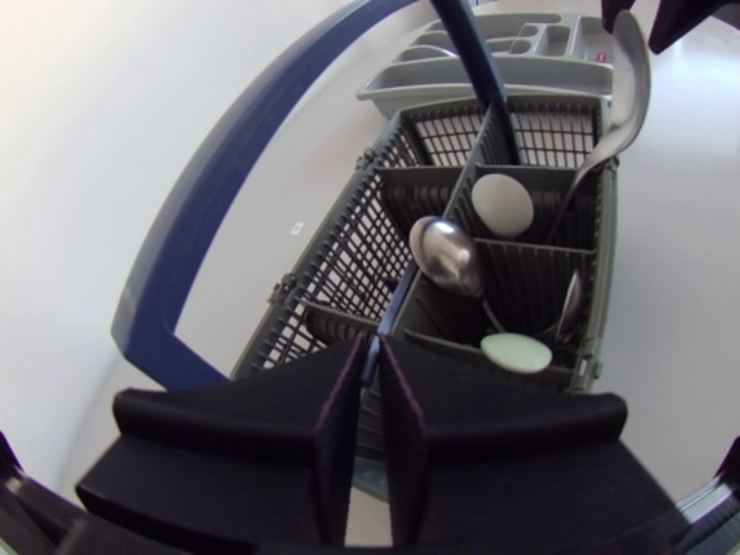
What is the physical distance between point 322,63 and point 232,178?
5.2 centimetres

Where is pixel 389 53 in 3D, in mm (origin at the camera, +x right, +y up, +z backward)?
(45, 516, -688)

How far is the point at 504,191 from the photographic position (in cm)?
18.3

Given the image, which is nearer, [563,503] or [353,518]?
[563,503]

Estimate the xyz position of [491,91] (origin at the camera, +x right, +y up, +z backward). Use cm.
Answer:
(8.3, 12.5, -20.3)

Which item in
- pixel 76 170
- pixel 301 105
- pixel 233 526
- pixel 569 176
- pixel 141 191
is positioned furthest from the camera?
pixel 301 105

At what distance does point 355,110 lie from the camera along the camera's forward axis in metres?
0.562

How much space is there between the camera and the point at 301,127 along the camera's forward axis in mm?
635

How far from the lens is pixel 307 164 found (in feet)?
1.708

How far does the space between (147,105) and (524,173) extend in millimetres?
599

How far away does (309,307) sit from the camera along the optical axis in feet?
0.641

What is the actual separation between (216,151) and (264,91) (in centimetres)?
2.3

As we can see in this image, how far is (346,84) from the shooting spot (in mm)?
678

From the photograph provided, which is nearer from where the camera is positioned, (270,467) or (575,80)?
(270,467)

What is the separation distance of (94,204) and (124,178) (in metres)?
0.069

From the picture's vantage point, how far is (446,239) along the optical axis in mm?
166

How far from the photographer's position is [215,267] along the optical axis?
480 millimetres
